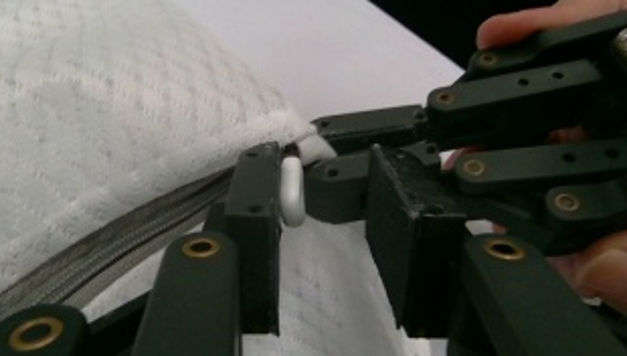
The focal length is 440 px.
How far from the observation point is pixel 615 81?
4.75 inches

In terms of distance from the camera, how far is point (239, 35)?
23.7cm

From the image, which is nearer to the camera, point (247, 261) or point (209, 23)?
point (247, 261)

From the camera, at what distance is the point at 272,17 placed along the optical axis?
0.265 metres

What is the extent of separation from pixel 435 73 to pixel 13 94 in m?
0.267

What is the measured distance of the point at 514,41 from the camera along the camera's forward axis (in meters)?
0.135

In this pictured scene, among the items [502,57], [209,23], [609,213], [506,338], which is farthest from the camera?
[209,23]

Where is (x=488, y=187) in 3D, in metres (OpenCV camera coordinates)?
(0.042, 0.002, 0.109)

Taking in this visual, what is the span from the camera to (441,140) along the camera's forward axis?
134 mm

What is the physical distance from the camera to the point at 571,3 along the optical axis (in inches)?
5.51

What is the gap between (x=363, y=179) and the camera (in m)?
0.121

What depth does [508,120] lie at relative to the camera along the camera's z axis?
126 mm

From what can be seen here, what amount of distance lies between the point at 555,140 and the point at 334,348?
94 millimetres

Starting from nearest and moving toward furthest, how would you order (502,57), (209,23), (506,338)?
(506,338) → (502,57) → (209,23)

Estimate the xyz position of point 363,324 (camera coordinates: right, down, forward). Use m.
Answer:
(0.016, 0.049, 0.149)

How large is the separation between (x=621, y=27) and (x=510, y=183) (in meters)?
0.058

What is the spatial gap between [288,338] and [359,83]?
0.168 m

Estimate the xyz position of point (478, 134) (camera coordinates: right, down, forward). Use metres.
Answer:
(0.047, -0.013, 0.131)

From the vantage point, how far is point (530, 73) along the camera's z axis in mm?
125

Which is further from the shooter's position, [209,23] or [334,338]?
[209,23]

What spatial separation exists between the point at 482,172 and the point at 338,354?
77mm
